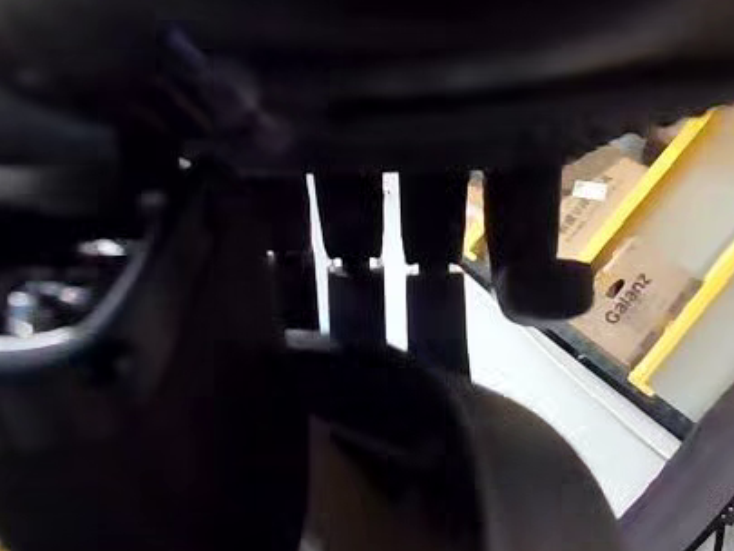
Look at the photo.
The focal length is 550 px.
I wonder if the spot at pixel (553, 521) is further away from the camera than the spot at pixel (80, 370).
Answer: yep
What's the distance between the spot at pixel (299, 178) and the spot at pixel (205, 2)?
Answer: 68 millimetres
The spot at pixel (363, 515) closer than the spot at pixel (299, 178)?
Answer: yep
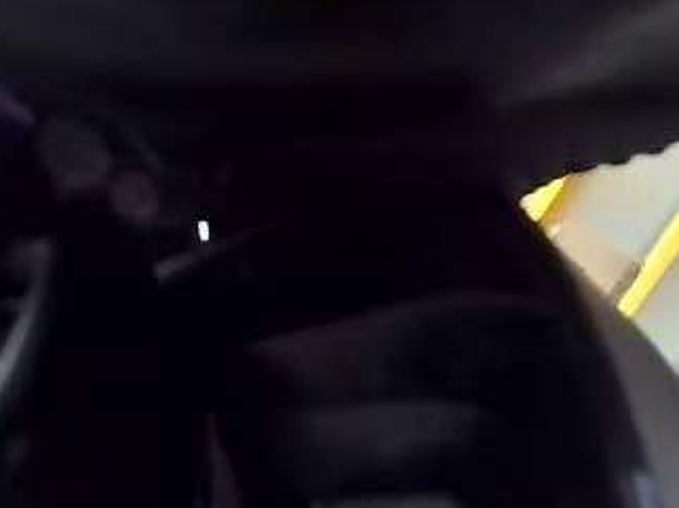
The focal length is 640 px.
What's the distance between the spot at pixel (517, 256) and the spot at pixel (572, 104)?
Answer: 18 millimetres
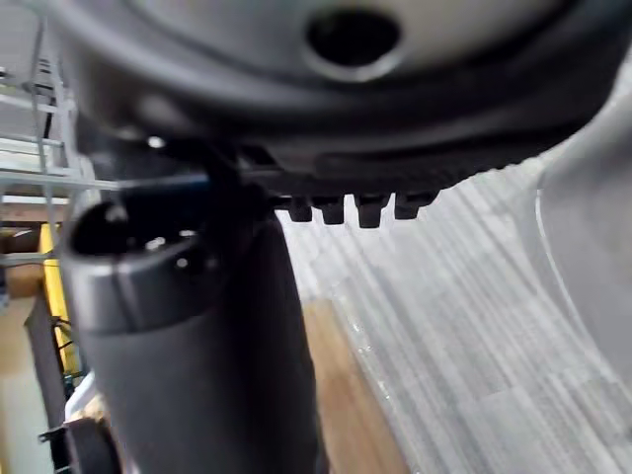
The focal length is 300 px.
What's the distance between the spot at pixel (330, 87) and the spot at pixel (324, 28)?
Answer: 8 millimetres
